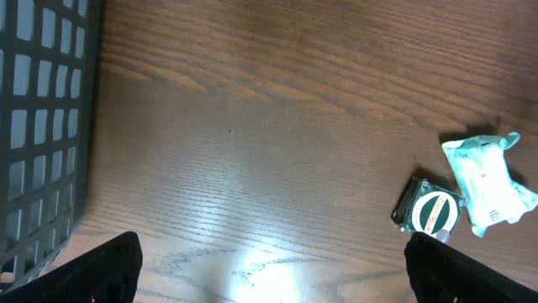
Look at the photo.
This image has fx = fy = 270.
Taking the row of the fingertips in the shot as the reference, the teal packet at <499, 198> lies above it.
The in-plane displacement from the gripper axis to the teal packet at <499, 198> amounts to 260 millimeters to the right and 110 millimeters down.
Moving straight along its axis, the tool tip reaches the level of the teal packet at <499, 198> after 183 millimeters.
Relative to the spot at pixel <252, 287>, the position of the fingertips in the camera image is higher.
